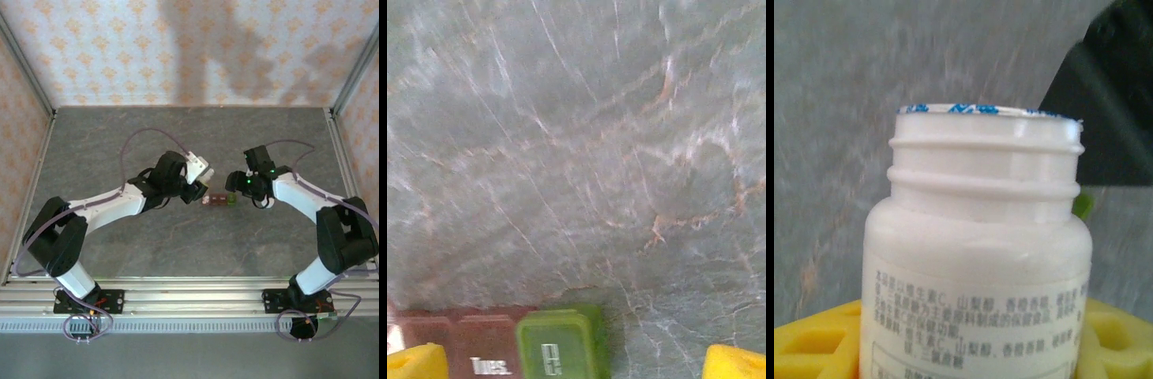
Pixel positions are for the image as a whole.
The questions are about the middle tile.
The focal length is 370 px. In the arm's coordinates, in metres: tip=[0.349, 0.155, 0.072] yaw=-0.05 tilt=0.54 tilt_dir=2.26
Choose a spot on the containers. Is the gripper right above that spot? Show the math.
Containers: at (523, 364)
Going straight down, the gripper lands at: (628, 304)
Error right in the picture ≈ -0.034 m
Error up in the picture ≈ -0.019 m
Picture right, in the arm's axes = (cos(yaw), sin(yaw)) = (cos(-0.05), sin(-0.05)) = (0.999, -0.050)
Picture up, in the arm's axes = (-sin(yaw), cos(yaw)) = (0.050, 0.999)
Move = error right * picture right + error up * picture up = -0.034 * (0.999, -0.050) + (-0.019) * (0.050, 0.999) = (-0.035, -0.017) m
New position = tip + move = (0.349, 0.155) + (-0.035, -0.017) = (0.314, 0.138) m
Distance to move = sqrt((-0.035)^2 + (-0.017)^2) = 0.039 m
Lined up (within 0.02 m)? 0.039 >= 0.02, so no
